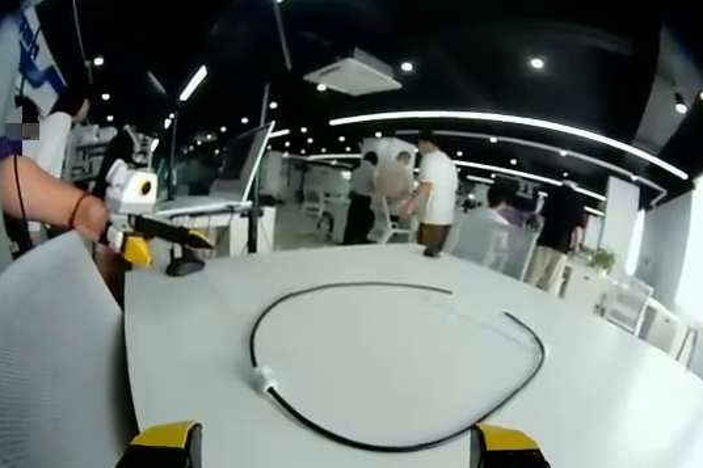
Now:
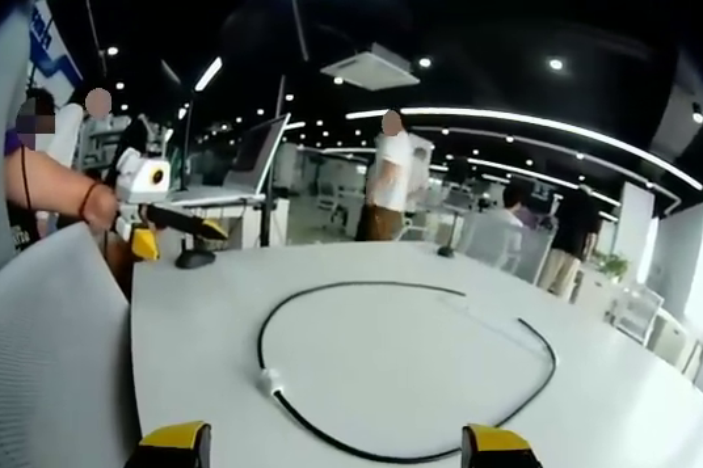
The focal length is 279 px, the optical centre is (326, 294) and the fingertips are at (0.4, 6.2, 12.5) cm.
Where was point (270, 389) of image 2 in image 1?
[264, 386]
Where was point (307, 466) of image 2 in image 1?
[304, 457]
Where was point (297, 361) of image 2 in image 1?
[289, 359]
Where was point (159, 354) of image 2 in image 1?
[154, 357]
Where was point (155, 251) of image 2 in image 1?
[148, 256]
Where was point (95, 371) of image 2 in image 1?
[91, 374]
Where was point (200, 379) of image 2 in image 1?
[194, 379]
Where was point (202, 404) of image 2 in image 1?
[198, 402]
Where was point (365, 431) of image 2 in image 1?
[359, 424]
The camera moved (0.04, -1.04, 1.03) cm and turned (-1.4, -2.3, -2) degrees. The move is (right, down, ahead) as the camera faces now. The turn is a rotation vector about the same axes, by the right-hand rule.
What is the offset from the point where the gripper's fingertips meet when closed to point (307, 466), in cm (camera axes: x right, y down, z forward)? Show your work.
Same point in image 1: (304, 457)
Lens distortion: too large to triangulate
Estimated depth ≈ 19.8 cm
Right of the camera ≈ -1.5 cm
Down from the camera ≈ 14.1 cm
From the fingertips = (right, down, depth) - fingertips = (-1.5, 14.1, 19.8) - (0.4, 6.2, 12.5) = (-1.9, 7.9, 7.3) cm
Between the fingers? no
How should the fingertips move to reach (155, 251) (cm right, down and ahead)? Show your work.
Same point in image 1: (148, 256)
Lens distortion: too large to triangulate
Estimated depth ≈ 26.2 cm
Right of the camera ≈ -18.8 cm
Down from the camera ≈ -4.8 cm
From the fingertips = (right, down, depth) - fingertips = (-18.8, -4.8, 26.2) - (0.4, 6.2, 12.5) = (-19.2, -11.0, 13.7) cm
Between the fingers? no
